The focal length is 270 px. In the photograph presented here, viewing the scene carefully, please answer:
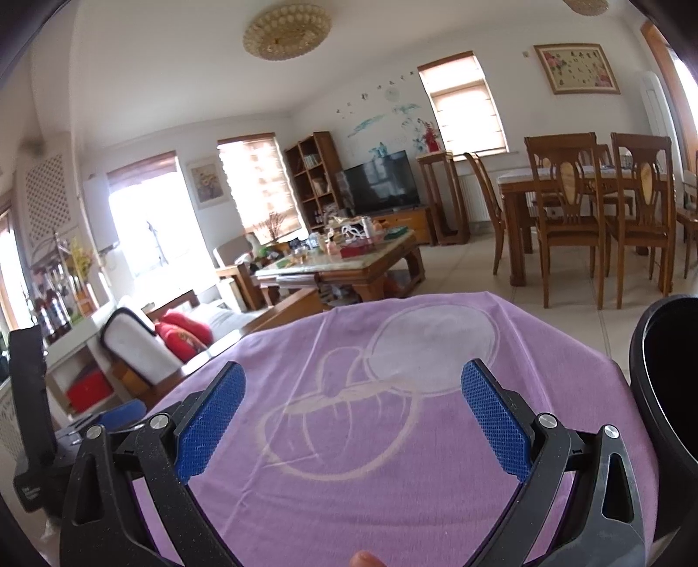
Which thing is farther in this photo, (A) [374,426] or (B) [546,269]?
(B) [546,269]

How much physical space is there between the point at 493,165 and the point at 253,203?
136.55 inches

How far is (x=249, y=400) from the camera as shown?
29.7cm

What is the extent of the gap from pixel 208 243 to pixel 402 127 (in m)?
3.140

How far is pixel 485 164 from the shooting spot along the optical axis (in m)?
2.840

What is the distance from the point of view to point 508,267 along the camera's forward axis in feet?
6.757

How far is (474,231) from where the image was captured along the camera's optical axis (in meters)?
3.218

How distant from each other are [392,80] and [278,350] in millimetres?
4064

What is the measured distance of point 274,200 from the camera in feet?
13.586

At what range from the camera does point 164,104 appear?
84.13 inches

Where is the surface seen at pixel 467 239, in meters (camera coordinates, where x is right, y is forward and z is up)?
(1.458, 3.087, 0.663)

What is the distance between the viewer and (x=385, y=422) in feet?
0.711

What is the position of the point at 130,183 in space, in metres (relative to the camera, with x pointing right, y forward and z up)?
(-2.826, 2.414, 1.404)

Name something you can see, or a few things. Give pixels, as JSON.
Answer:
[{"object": "dark bin", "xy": [668, 384]}]

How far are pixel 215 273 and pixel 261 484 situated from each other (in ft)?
11.718

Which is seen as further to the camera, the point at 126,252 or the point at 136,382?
the point at 126,252

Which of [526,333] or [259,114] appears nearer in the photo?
[526,333]

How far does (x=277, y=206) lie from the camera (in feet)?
13.658
